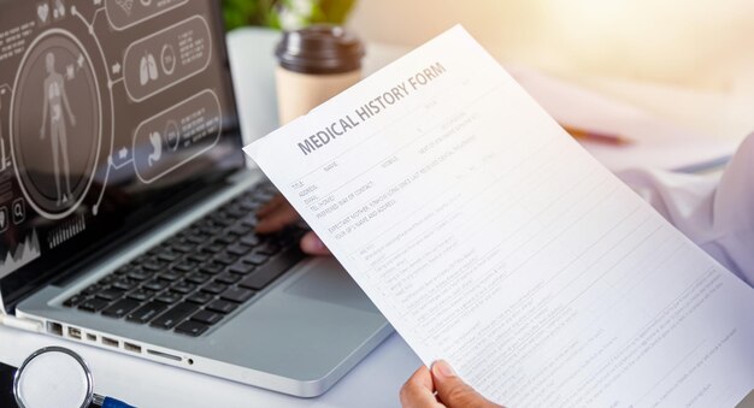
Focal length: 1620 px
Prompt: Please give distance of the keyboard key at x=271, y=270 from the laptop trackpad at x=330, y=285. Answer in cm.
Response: 5 centimetres

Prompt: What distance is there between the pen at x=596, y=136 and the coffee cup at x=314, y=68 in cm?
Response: 30 centimetres

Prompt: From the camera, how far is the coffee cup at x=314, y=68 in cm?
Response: 159 centimetres

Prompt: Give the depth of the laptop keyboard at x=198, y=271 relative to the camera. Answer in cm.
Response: 137 centimetres

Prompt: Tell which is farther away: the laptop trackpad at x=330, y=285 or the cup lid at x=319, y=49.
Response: The cup lid

